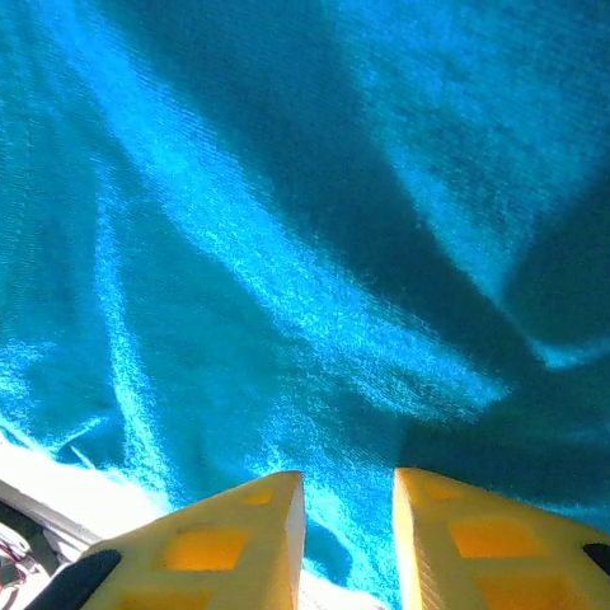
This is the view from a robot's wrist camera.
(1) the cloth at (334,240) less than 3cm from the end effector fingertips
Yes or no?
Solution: no
